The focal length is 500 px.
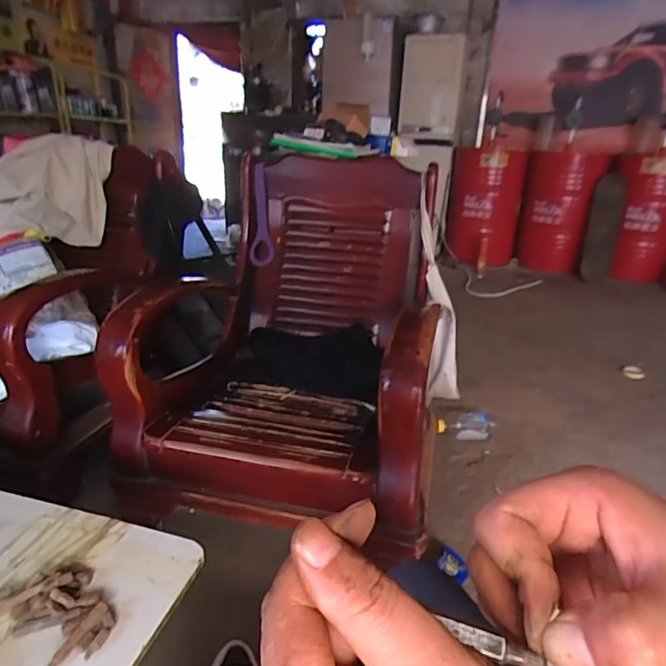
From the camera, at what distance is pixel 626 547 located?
0.176 meters

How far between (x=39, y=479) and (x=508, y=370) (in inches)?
69.82

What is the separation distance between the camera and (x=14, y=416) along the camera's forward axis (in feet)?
3.568

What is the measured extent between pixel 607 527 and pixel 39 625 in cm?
56.2

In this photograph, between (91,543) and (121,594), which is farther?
(91,543)

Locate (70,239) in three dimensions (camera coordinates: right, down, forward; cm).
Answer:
(-86.4, -30.8, 162.8)

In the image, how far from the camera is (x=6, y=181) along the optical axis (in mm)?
1502

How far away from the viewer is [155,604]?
0.541 meters

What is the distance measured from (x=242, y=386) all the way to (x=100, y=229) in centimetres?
75.6

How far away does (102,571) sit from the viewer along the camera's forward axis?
0.578 meters

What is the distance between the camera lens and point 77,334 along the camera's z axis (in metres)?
1.323

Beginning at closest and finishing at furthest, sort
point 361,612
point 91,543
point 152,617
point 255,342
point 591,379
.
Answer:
point 361,612 → point 152,617 → point 91,543 → point 255,342 → point 591,379

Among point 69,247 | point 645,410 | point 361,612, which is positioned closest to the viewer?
point 361,612

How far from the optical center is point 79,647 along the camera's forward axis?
1.587ft

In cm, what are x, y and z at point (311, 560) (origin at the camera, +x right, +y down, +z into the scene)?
(-0.7, 7.0, 15.3)

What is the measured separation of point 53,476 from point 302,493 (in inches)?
23.77

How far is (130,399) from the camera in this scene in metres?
1.085

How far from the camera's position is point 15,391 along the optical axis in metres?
1.047

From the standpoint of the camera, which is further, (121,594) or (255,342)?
(255,342)

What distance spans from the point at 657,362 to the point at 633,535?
2.573 m

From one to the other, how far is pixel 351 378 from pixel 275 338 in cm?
27.4

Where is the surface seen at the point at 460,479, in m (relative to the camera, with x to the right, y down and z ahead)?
(0.381, 0.438, 1.478)

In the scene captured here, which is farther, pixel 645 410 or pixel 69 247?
pixel 645 410
